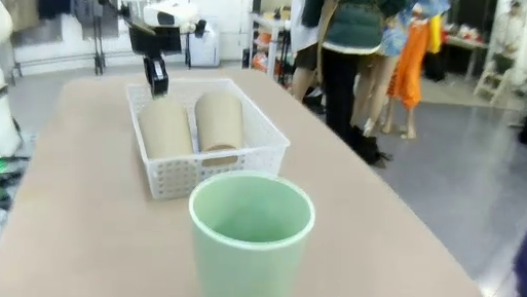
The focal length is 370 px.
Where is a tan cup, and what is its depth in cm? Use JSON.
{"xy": [163, 117], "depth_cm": 55.6}
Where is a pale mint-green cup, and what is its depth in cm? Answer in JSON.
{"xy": [253, 218], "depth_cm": 30.6}
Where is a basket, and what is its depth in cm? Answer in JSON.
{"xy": [173, 177], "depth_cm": 50.2}
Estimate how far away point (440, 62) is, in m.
4.179
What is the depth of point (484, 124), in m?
3.231
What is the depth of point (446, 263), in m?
0.433
